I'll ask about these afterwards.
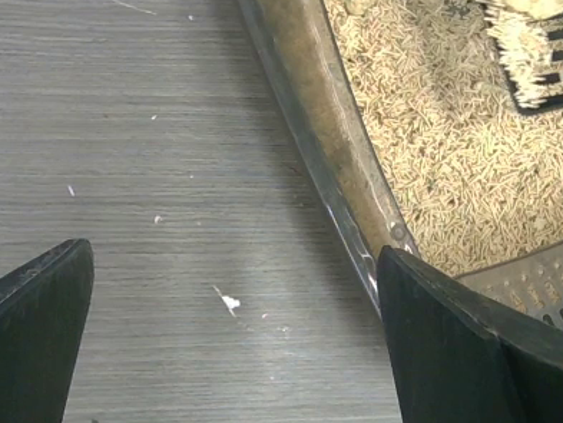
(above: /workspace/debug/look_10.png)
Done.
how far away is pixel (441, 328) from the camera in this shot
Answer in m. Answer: about 0.104 m
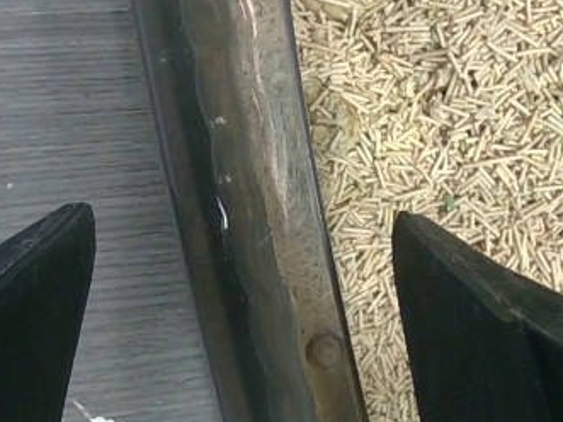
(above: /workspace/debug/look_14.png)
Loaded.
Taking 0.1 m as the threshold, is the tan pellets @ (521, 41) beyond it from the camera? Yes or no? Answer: yes
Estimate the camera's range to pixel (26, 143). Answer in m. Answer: about 0.202 m
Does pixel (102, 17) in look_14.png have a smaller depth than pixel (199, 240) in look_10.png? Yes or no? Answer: yes
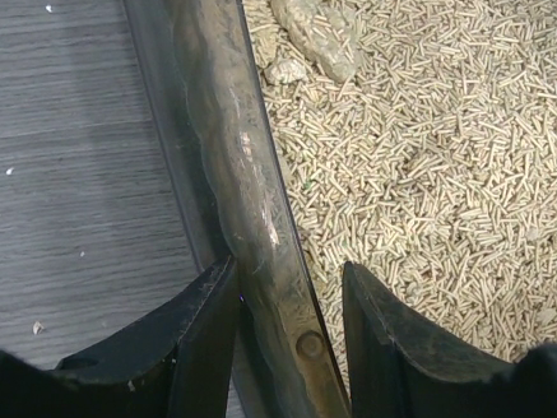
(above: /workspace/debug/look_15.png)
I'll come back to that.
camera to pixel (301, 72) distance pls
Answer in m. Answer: about 0.201 m
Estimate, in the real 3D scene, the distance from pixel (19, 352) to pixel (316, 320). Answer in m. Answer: about 0.136 m
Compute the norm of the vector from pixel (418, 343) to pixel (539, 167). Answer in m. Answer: about 0.168 m
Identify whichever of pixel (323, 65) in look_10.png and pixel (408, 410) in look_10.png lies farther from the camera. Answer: pixel (323, 65) in look_10.png
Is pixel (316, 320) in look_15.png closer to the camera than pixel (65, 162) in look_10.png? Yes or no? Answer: yes
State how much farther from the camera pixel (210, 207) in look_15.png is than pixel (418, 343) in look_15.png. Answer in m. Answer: about 0.062 m
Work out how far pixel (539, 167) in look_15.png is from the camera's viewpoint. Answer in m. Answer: about 0.217 m
